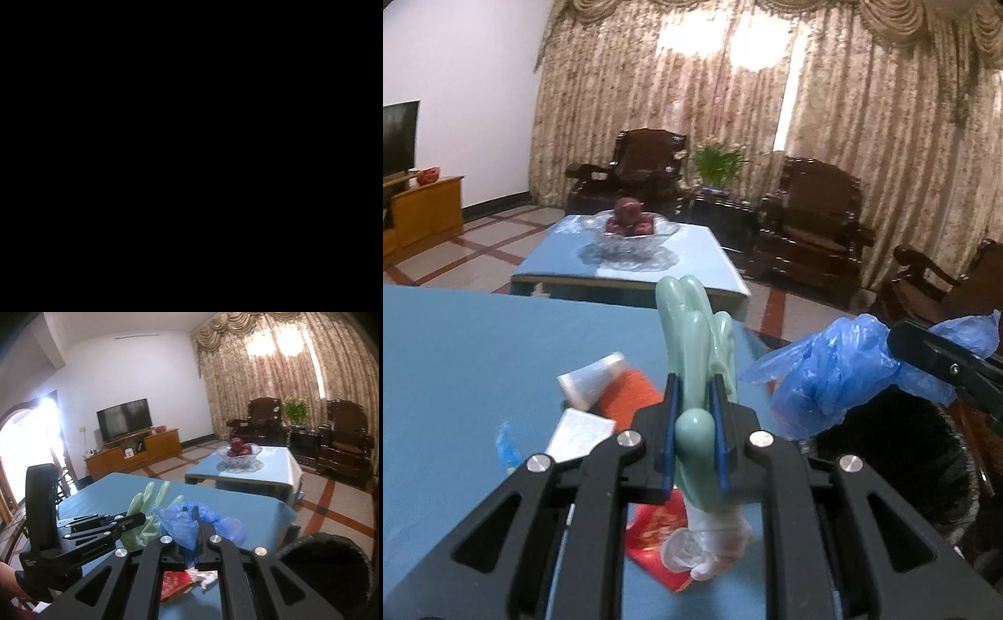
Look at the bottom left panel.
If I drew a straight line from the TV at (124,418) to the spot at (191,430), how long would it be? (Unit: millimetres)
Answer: About 1770 millimetres
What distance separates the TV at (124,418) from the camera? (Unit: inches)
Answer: About 102.5 inches
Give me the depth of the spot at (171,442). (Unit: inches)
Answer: About 121.9 inches
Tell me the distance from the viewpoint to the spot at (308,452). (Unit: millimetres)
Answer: About 1551 millimetres
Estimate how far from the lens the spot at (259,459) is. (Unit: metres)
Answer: About 0.802 metres
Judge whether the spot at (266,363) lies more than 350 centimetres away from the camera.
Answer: No
